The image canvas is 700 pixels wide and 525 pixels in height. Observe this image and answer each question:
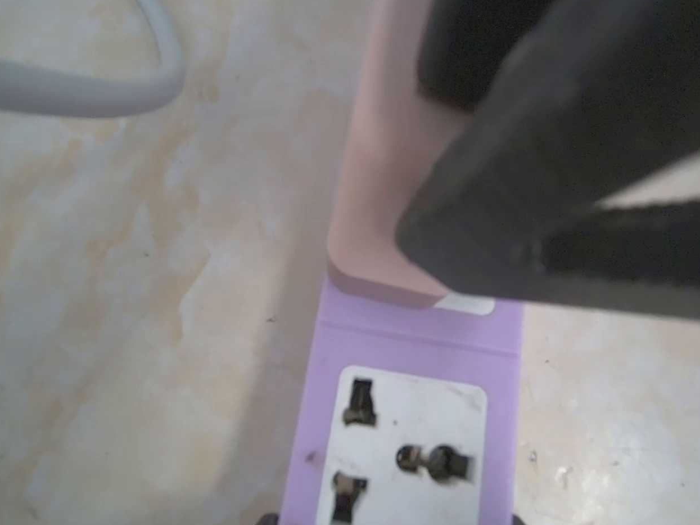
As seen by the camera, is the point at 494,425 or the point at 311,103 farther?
the point at 311,103

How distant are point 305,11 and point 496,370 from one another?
0.134 m

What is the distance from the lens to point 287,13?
0.144m

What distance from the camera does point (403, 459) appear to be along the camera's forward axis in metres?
0.069

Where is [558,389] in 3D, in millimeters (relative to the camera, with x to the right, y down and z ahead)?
(61, 35, 104)

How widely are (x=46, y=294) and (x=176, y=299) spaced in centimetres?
3.5

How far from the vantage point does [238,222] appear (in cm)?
11.9

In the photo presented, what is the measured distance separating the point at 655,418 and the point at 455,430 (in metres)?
0.076

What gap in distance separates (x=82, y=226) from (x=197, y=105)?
0.050 metres

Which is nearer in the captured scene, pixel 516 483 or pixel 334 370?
pixel 334 370

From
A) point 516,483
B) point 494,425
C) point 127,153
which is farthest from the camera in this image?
point 127,153

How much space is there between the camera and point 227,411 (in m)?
0.102

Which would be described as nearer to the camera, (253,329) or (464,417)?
(464,417)

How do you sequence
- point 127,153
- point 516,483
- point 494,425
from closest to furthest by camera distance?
point 494,425 → point 516,483 → point 127,153

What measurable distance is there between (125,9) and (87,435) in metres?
0.131

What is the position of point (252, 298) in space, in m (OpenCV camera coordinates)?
(-0.028, 0.010, 0.112)

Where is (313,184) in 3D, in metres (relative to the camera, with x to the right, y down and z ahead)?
(-0.011, -0.023, 0.123)

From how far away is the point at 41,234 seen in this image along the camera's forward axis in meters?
0.116

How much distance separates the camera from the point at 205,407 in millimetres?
102

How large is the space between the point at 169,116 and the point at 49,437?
0.307 ft

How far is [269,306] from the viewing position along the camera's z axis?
11.1 centimetres

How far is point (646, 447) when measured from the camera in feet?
0.327

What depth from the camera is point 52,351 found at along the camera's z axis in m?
0.106
